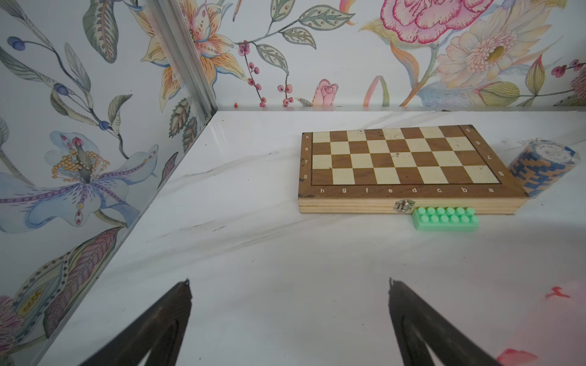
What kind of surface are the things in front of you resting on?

A white, marble-look surface

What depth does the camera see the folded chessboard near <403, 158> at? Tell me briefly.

Looks like 257 millimetres.

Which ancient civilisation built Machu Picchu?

The Inca

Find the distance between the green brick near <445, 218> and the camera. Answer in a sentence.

It's 215 millimetres away.

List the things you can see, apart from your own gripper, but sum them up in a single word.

Games

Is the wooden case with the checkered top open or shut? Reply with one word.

Shut

